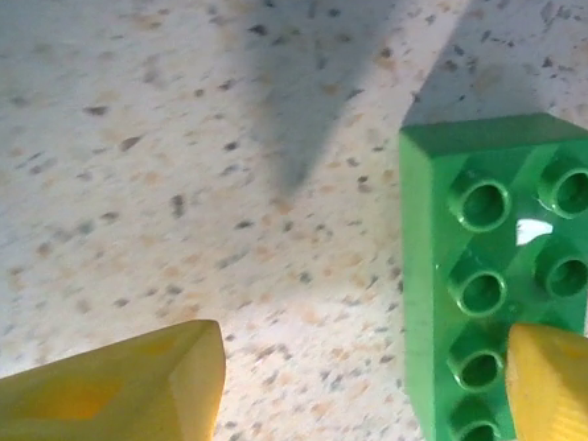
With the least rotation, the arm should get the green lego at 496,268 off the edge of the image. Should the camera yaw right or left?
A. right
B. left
B
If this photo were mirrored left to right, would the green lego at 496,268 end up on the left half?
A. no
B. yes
B
